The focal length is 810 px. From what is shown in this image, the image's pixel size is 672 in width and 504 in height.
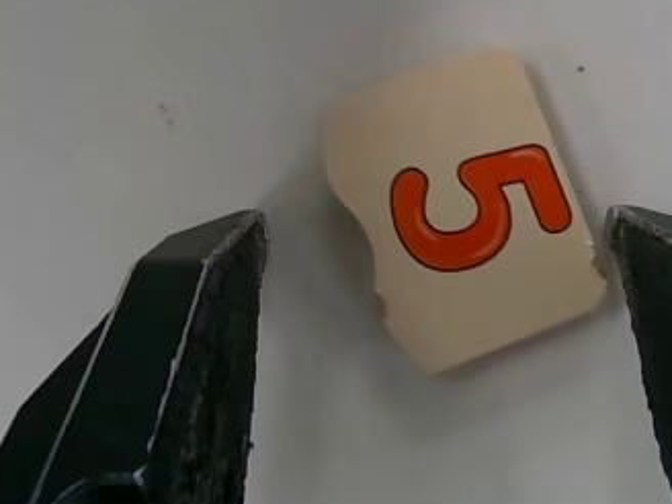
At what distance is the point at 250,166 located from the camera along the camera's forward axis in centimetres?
10.1

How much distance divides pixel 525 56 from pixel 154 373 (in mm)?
61

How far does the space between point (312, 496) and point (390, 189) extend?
0.129 feet

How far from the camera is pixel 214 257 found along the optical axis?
9.0 cm

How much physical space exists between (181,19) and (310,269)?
3.6 centimetres

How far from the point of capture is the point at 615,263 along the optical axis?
3.91 inches

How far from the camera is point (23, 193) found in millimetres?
103

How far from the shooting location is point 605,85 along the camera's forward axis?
0.10 m

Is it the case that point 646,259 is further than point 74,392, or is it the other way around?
point 646,259

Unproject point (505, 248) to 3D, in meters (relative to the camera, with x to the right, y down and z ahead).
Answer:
(0.021, 0.000, 0.099)

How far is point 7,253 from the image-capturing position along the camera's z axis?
0.339ft

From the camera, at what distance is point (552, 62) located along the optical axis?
99 millimetres

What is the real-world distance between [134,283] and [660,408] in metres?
0.07

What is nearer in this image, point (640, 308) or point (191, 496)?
point (191, 496)

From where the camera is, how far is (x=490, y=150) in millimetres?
99

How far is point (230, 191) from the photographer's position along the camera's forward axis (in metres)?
0.10

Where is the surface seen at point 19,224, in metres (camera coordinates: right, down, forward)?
(-0.041, -0.004, 0.103)

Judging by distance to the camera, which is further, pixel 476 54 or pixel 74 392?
pixel 476 54

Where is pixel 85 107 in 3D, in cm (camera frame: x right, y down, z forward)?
(-3.3, -1.9, 10.3)

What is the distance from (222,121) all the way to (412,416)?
0.04 m
